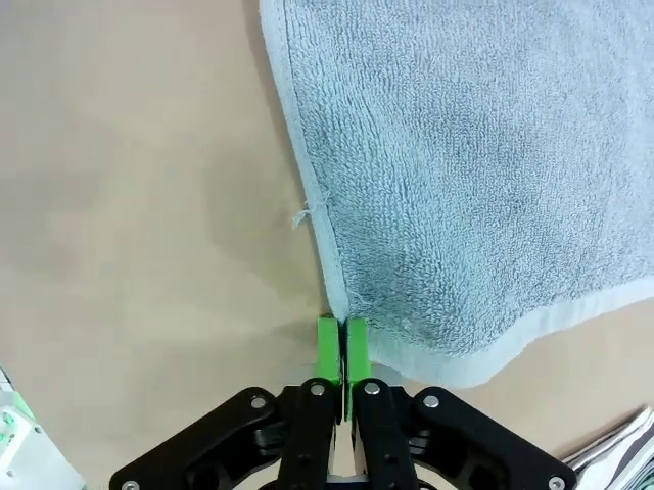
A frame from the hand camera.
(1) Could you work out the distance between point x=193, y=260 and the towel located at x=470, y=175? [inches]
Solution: 4.5in
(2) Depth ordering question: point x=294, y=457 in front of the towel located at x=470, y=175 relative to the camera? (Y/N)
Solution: Y
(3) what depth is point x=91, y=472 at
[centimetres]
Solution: 19.0cm
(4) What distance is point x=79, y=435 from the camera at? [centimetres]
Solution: 17.3cm
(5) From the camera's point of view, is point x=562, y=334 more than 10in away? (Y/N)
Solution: N
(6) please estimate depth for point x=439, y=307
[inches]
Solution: 6.2in
